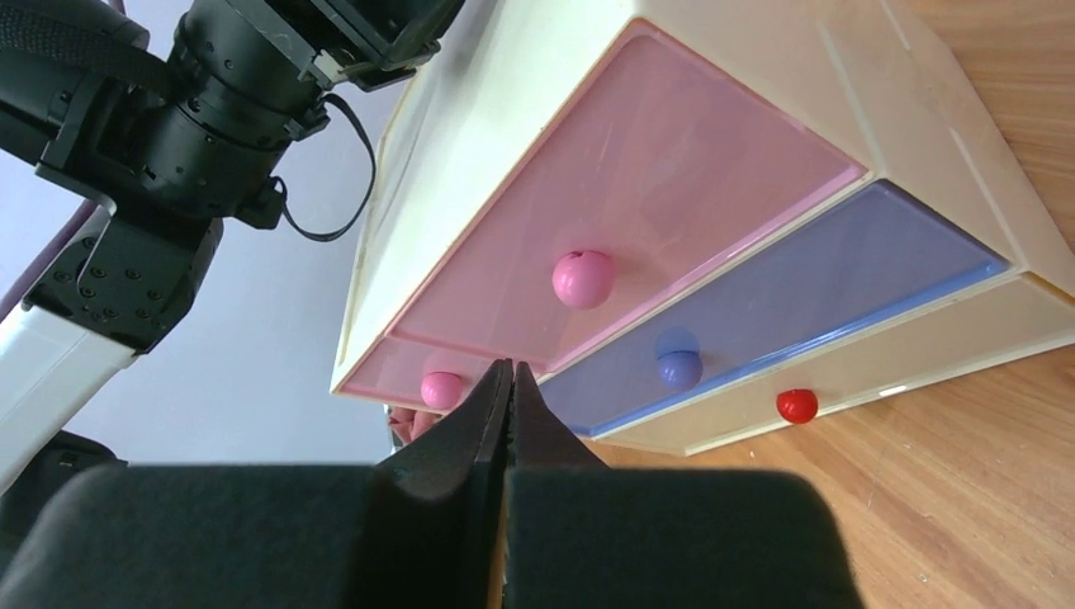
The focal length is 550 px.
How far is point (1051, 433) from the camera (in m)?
0.215
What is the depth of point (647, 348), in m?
0.223
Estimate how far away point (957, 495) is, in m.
0.236
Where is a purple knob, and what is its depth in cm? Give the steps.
Pixel: (681, 364)
Edges: (659, 371), (702, 371)
Apparent size = 702 − 659 = 43 px
True size ≈ 1.8 cm
Distance from the camera = focal length × true size / apparent size = 550 × 1.8 / 43 = 23.0 cm
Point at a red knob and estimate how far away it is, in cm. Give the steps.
Pixel: (796, 402)
Edges: (777, 406), (818, 406)
Apparent size = 818 − 777 = 41 px
True size ≈ 1.9 cm
Distance from the camera = focal length × true size / apparent size = 550 × 1.9 / 41 = 25.5 cm
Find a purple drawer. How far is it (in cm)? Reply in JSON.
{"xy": [879, 256], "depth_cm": 16.3}
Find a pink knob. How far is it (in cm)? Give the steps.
Pixel: (583, 275)
Edges: (553, 280), (614, 280)
Apparent size = 614 − 553 = 61 px
True size ≈ 1.8 cm
Distance from the camera = focal length × true size / apparent size = 550 × 1.8 / 61 = 16.2 cm
